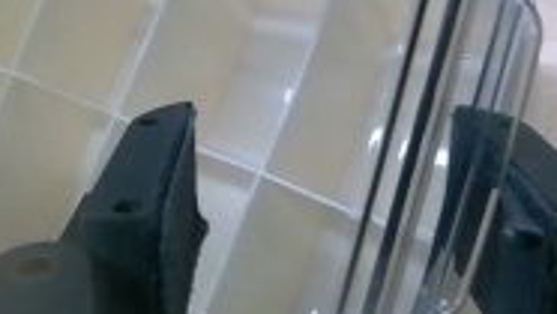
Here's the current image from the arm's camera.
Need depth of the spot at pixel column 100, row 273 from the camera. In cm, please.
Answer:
7.3cm.
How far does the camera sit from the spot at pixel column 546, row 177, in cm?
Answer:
7.9cm.
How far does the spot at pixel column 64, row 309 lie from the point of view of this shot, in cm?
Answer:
6.3cm.
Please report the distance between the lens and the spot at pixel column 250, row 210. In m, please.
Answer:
0.173m.
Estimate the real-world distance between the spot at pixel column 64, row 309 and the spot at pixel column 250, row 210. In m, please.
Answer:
0.111m.
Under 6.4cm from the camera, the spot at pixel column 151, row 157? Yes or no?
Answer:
No.
